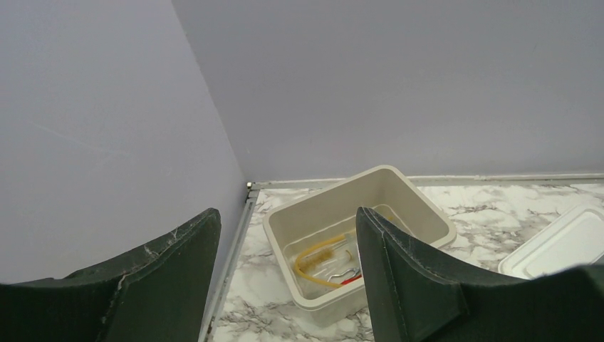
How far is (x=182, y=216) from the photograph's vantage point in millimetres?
588

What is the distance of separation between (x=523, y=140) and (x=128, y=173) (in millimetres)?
800

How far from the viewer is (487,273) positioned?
72 mm

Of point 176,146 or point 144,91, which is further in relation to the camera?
point 176,146

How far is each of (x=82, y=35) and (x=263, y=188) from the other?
1.830ft

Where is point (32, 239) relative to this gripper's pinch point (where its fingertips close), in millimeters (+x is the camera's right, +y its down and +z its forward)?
(-282, 50, 175)

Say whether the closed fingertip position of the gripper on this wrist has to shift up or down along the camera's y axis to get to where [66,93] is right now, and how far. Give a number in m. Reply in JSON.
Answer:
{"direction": "up", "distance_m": 0.117}

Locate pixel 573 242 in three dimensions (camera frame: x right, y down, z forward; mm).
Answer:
(528, 133, 598)

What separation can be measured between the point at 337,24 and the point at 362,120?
21.9 cm

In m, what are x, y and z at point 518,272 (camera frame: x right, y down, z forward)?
(0.397, 0.181, 0.566)

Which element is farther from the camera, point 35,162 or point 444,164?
point 444,164

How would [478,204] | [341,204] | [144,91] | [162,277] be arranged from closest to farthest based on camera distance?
[162,277]
[144,91]
[341,204]
[478,204]

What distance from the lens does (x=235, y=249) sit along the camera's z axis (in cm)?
73.6

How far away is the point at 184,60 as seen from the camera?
619 mm

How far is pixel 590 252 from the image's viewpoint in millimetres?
579

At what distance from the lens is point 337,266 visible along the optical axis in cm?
64.5

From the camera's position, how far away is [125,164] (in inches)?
17.95

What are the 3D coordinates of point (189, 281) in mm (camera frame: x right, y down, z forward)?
(-39, 36, 104)

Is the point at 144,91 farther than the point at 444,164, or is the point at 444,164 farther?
the point at 444,164

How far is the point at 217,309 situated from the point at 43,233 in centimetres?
37.6

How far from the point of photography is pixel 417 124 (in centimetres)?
70.3

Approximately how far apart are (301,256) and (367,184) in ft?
0.675

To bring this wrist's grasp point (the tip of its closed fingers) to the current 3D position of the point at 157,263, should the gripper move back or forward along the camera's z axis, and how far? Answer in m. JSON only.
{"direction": "back", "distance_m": 0.067}

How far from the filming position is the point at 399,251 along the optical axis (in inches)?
3.52

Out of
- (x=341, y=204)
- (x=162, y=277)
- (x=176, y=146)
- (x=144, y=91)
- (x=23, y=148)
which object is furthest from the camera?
(x=341, y=204)

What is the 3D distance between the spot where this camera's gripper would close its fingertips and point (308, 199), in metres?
0.461

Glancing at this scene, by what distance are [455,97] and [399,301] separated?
661 mm
